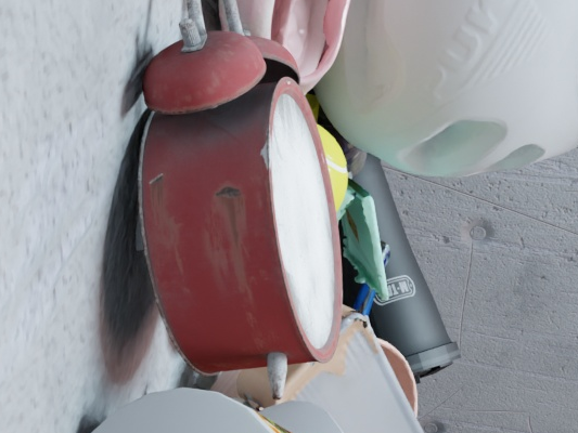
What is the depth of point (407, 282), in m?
0.880
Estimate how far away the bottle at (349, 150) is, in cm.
81.3
